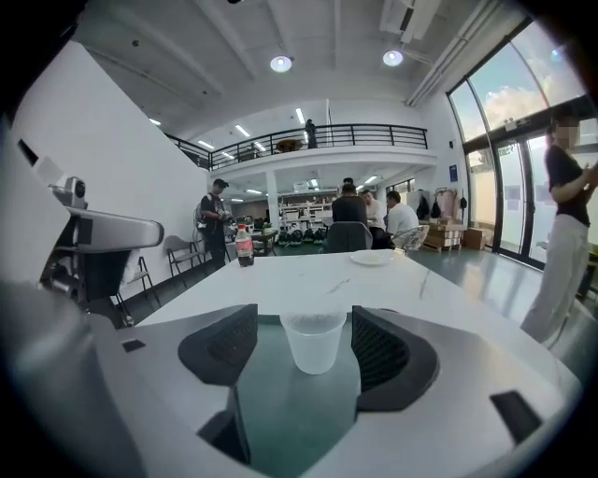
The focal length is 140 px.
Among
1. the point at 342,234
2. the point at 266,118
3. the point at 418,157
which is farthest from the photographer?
the point at 266,118

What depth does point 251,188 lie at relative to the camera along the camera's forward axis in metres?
5.373

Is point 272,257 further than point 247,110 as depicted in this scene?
No

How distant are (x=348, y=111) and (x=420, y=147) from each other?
2550 mm

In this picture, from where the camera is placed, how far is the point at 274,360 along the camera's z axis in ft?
0.490

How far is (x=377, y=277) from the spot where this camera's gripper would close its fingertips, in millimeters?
325

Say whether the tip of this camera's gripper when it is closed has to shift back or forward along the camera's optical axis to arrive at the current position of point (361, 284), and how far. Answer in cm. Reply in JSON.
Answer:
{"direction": "forward", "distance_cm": 21.9}

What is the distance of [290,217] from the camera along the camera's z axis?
14.160 ft

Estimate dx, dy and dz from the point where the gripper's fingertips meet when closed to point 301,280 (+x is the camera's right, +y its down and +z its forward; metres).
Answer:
(0.009, 0.064, 0.271)

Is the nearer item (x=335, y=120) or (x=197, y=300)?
(x=197, y=300)

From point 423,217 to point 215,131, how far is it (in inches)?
304.32

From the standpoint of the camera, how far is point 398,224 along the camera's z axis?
144.2 cm

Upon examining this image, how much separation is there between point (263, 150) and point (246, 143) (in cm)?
75.6

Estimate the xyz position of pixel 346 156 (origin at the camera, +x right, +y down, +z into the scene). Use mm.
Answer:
(1297, -2333, 3590)

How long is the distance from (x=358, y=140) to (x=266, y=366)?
4.923 meters

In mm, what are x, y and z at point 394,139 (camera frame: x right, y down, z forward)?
(2895, -3038, 3335)

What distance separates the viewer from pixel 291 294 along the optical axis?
0.311 meters

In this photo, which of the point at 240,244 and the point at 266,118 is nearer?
the point at 240,244

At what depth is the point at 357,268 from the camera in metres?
0.416

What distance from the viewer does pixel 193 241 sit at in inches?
90.72

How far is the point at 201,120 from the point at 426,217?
8.293m

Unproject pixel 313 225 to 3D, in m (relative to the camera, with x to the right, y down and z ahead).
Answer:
(0.412, -0.405, 4.478)

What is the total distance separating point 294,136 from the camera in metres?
3.952

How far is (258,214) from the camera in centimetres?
622.7

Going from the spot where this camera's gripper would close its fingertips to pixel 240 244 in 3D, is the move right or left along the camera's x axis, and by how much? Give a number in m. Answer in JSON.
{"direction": "left", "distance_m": 0.212}

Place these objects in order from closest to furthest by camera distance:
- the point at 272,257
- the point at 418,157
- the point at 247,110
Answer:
the point at 272,257 < the point at 418,157 < the point at 247,110

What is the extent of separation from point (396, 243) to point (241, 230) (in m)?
1.634
